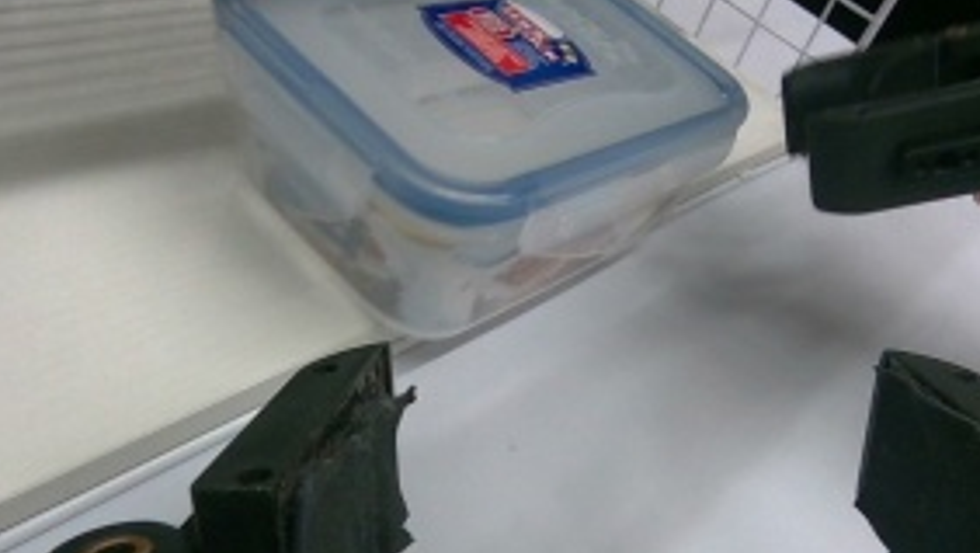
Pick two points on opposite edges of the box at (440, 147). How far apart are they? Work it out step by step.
Real span ≈ 12.2 cm
Edge pixels: (251, 147), (728, 147)
Apparent span = 728 − 251 = 477 px
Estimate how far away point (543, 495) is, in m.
0.187
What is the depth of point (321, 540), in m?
0.075
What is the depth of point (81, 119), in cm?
19.6
